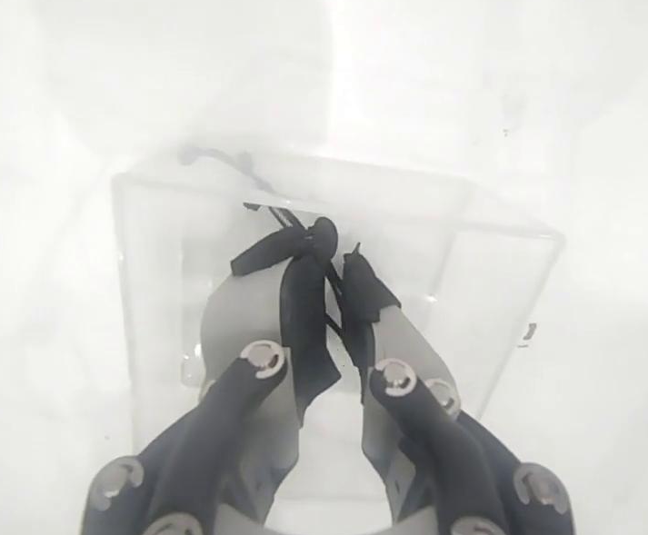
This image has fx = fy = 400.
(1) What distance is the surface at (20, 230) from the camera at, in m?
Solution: 0.123 m
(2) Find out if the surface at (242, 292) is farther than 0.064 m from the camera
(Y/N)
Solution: Y
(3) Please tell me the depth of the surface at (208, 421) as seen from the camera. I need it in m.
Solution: 0.079 m
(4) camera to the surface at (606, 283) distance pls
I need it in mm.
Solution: 148 mm
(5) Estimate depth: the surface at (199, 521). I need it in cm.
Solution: 6.2 cm
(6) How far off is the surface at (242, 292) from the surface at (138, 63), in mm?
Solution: 65 mm
